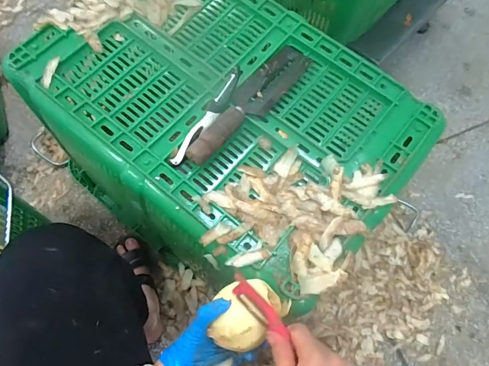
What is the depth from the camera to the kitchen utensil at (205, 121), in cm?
48.2
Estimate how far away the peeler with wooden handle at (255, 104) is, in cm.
49.3
